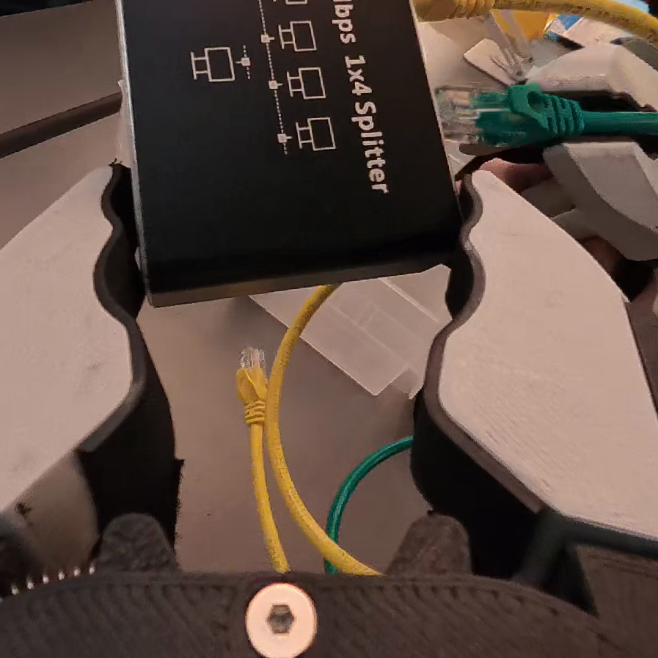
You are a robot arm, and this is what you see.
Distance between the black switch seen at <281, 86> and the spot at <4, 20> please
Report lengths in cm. approx. 60.4 centimeters
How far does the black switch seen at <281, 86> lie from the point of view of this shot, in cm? approx. 10.7 centimeters
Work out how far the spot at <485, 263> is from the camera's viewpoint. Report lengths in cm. approx. 9.7 centimeters
